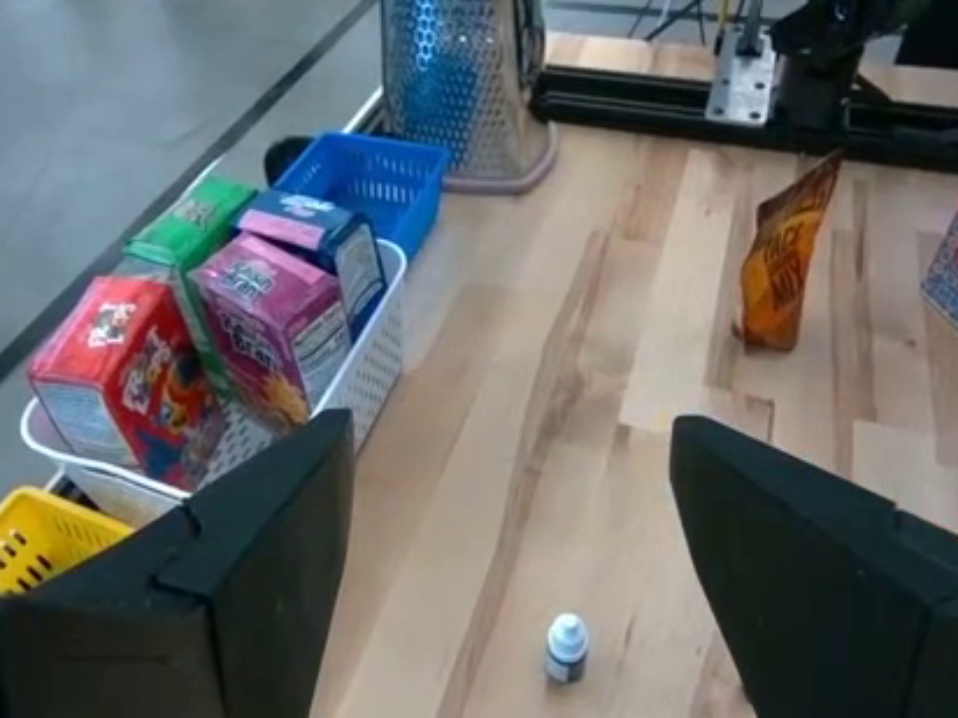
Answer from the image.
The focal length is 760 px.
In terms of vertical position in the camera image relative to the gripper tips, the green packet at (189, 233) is further up.
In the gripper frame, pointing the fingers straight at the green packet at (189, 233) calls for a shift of 0.152m left and 0.045m down.
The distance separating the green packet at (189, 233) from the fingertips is 0.343m.
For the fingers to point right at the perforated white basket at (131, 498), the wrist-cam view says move down.
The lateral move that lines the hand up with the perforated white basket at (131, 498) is 0.163m left.
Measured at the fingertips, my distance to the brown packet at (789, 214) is 0.380m.
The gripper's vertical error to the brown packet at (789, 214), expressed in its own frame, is 0.040m down.
